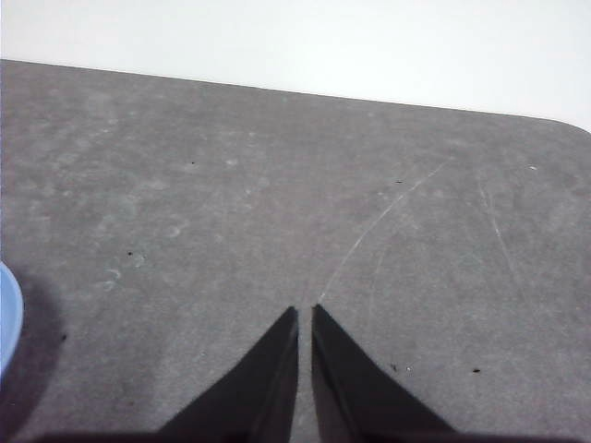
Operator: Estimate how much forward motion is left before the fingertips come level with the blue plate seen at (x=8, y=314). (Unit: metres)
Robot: About 0.094m, forward only.
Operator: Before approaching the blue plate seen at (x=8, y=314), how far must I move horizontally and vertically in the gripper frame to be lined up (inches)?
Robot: It's 6.5in left and 2.4in down.
